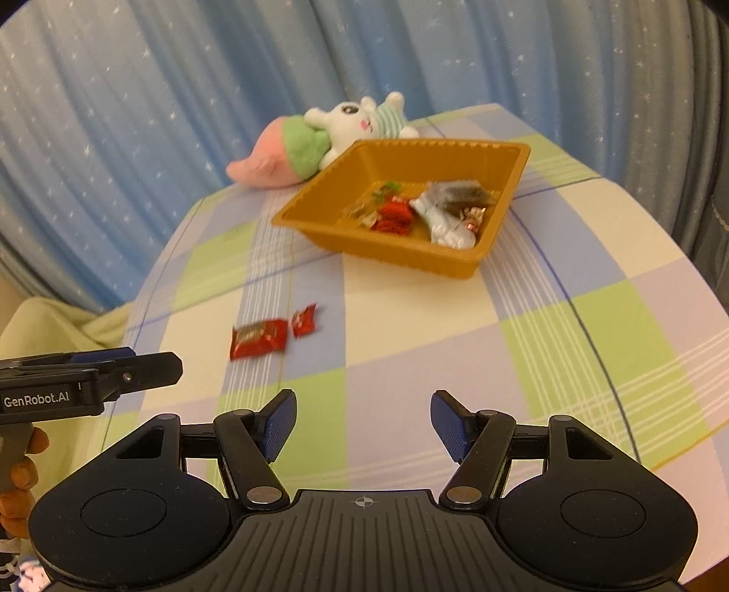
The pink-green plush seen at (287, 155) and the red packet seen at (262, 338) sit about 0.363 m from each other.
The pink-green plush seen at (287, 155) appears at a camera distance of 0.543 m.
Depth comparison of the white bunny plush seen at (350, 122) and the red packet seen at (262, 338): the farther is the white bunny plush.
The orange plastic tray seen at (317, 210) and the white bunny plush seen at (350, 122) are 0.215 m apart.
